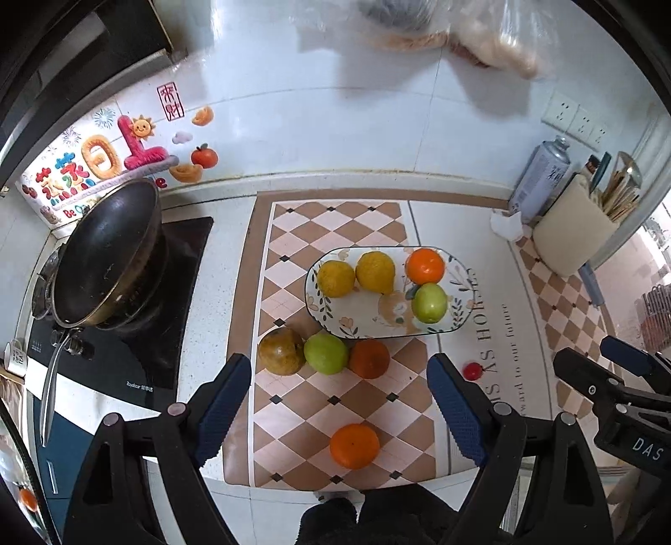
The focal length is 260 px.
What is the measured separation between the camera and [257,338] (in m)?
0.383

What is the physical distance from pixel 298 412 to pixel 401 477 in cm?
18.0

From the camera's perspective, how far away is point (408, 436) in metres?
0.313

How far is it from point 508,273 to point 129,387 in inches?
29.91

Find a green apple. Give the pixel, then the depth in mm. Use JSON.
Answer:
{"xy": [429, 302], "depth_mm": 346}

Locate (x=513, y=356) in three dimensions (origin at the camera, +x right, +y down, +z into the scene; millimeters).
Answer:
(308, 126, 363)

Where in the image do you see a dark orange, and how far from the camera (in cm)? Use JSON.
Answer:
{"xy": [369, 359], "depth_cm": 31.9}

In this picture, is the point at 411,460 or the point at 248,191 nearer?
the point at 411,460

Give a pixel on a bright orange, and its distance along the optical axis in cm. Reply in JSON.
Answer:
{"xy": [355, 445], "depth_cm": 26.9}

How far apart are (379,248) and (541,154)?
1.407 ft

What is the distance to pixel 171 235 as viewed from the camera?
0.481 metres

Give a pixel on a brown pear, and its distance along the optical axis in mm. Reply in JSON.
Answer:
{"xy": [281, 350], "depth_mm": 317}

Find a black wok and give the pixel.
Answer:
(105, 260)

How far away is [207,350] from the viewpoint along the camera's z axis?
1.217ft

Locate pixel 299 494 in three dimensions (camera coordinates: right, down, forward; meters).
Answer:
(-0.164, 0.907, 0.830)

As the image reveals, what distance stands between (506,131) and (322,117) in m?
0.381

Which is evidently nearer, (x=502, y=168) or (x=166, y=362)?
(x=166, y=362)

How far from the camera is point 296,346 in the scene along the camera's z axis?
32.8cm

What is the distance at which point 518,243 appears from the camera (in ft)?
1.578

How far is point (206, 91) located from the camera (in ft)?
1.010

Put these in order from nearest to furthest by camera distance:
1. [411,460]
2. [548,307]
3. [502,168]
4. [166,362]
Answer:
[411,460], [166,362], [548,307], [502,168]

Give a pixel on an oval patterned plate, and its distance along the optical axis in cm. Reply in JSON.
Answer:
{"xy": [361, 325], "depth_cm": 38.4}

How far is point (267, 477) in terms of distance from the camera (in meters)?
0.281
